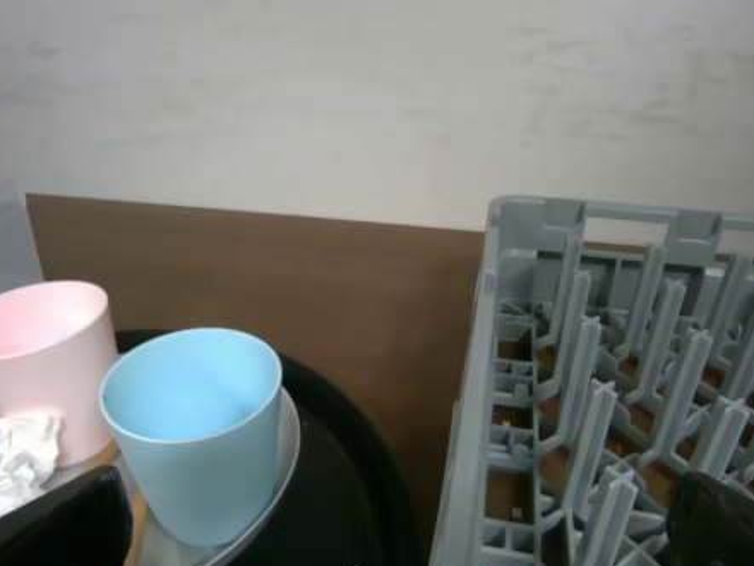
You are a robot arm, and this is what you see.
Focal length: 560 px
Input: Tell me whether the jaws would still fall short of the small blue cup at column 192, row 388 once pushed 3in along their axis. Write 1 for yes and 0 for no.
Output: 1
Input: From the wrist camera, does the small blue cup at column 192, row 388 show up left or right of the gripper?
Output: Hmm, left.
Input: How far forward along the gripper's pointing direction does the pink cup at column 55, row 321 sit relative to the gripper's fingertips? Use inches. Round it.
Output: About 8in, forward only.
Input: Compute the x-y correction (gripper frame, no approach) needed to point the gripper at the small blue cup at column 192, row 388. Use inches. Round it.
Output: Move 4in left and 3in down.
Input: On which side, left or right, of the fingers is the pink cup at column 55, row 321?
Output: Should be left.
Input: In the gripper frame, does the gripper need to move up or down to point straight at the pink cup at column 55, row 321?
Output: It's down.
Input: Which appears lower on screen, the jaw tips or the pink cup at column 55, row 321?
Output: In the picture, the jaw tips appear lower than the pink cup at column 55, row 321.
